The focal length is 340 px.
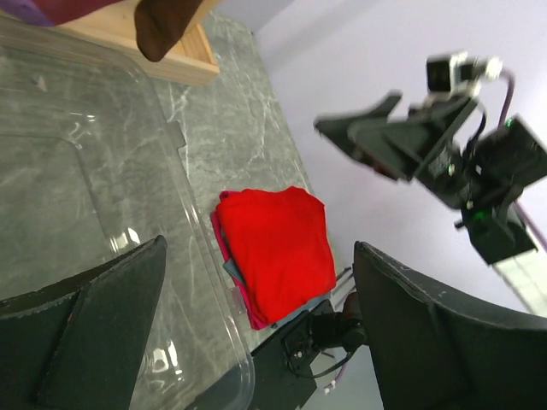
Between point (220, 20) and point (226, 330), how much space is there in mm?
704

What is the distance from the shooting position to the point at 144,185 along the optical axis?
1.500ft

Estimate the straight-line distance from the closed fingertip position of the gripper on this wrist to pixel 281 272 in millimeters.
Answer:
426

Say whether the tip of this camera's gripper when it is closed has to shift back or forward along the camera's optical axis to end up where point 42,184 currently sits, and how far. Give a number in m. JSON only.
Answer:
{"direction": "forward", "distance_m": 0.202}

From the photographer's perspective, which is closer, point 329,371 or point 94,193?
point 94,193

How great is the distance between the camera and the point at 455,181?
383 mm

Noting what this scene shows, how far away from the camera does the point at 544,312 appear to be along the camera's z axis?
1.406ft

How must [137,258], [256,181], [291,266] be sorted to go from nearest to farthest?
[137,258] < [291,266] < [256,181]

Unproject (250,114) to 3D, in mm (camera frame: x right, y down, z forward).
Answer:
(-49, -210, 760)

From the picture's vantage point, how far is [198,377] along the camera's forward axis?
424 millimetres

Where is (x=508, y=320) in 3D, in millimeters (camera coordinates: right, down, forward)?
(44, 21, 62)

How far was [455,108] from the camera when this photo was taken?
31.8 cm

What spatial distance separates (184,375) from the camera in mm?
408

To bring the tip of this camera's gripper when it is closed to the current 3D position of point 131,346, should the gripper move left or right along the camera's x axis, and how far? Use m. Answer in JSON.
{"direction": "left", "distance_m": 0.042}

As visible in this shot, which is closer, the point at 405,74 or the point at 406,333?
the point at 406,333

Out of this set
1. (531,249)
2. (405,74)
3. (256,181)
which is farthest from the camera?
(405,74)

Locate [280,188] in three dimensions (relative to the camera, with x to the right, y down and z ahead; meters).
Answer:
(0.019, -0.042, 0.752)

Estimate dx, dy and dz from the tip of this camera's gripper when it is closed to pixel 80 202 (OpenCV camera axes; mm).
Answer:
(-213, -24, 230)

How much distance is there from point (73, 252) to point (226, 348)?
244 millimetres

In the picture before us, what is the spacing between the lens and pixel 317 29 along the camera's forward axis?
0.858 m

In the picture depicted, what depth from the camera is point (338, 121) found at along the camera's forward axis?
400mm

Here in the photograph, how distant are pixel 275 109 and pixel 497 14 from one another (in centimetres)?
50.9

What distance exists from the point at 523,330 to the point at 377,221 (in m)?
0.829

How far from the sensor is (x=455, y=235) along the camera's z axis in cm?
75.9

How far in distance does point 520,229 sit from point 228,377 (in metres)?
0.416

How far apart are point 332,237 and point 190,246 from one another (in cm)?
51.1
